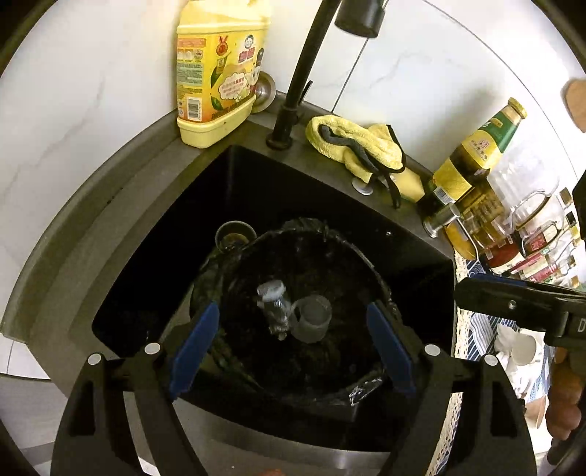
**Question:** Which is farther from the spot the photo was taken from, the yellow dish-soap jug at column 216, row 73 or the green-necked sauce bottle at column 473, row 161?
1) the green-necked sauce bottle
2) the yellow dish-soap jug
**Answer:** 1)

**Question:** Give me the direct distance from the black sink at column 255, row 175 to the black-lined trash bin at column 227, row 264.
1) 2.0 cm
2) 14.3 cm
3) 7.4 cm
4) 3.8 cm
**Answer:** 2)

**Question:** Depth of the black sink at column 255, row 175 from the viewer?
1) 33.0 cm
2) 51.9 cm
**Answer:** 1)

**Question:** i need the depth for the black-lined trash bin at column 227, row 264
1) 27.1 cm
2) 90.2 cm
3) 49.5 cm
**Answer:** 1)

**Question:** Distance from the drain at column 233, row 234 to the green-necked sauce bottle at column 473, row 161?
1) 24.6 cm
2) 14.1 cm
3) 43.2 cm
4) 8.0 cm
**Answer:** 3)

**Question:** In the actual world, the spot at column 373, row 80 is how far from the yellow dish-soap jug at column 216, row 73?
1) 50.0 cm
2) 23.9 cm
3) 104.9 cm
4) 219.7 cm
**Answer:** 2)

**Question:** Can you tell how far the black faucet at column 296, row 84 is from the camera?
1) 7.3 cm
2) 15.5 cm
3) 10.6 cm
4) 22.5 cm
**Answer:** 4)

